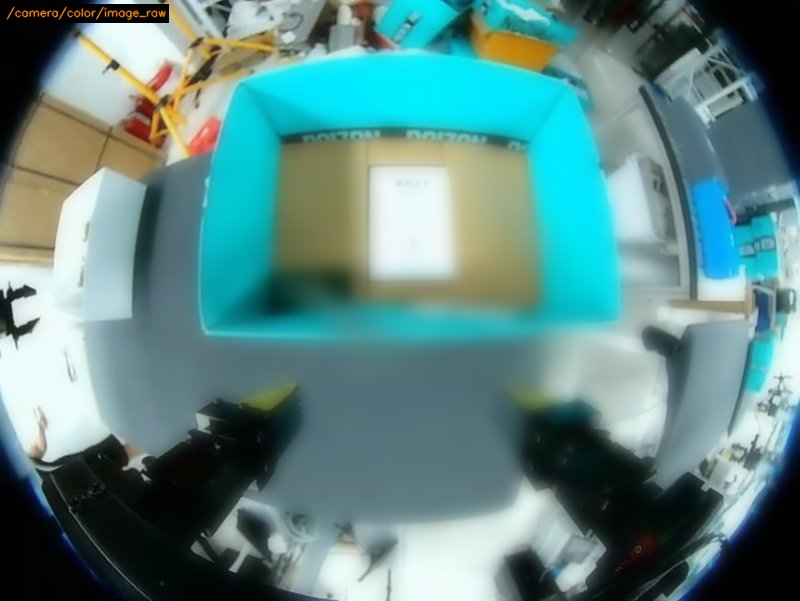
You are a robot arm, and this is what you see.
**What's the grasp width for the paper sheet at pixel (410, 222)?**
113 millimeters.

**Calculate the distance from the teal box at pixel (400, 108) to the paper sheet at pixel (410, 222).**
158 millimeters.

